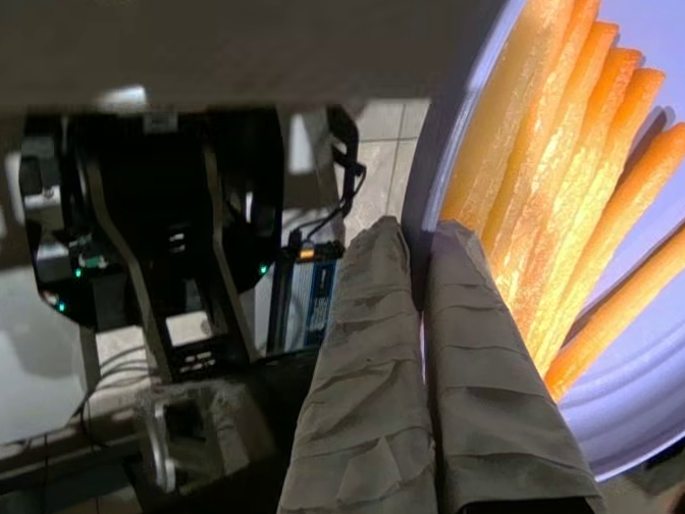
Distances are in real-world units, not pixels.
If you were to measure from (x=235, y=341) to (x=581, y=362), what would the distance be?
0.713m

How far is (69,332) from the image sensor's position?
88.0 cm

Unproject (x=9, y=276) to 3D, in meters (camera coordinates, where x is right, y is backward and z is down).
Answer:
(-0.402, -0.803, 0.024)

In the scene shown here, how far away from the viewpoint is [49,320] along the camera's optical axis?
2.810ft

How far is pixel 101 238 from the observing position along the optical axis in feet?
2.845

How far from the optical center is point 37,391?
897 millimetres

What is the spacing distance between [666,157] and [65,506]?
4.176 ft

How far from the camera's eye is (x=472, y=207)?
0.137 metres

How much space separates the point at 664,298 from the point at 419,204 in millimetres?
133

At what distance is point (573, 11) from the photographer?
0.448 ft

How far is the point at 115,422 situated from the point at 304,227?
589mm

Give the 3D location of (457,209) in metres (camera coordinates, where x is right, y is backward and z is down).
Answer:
(0.023, -0.135, -0.010)

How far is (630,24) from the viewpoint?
158mm

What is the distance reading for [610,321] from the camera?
195mm

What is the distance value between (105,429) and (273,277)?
0.537 metres

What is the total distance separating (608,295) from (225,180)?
78.1 centimetres

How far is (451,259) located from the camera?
115 millimetres

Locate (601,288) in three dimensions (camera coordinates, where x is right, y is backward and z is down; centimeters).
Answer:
(7.7, -19.7, 0.9)
